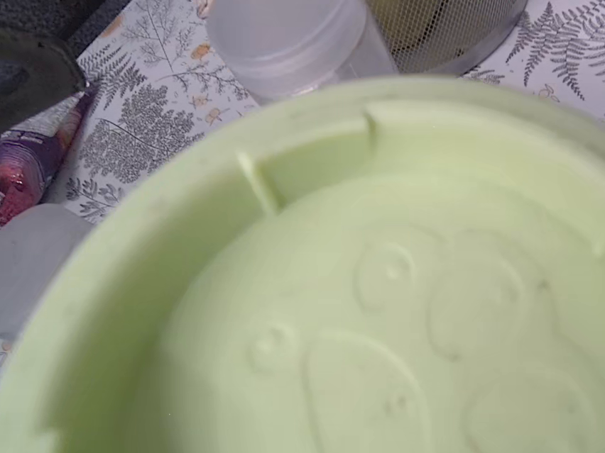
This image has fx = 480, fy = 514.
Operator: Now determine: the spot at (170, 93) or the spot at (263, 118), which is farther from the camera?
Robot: spot at (170, 93)
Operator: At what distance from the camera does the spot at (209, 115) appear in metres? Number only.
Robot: 0.477
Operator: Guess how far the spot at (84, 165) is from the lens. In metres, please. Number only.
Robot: 0.530
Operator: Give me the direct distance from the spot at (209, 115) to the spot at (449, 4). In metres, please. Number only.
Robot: 0.242
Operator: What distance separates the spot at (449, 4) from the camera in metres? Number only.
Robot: 0.326
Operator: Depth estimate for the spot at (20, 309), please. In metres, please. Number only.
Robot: 0.256
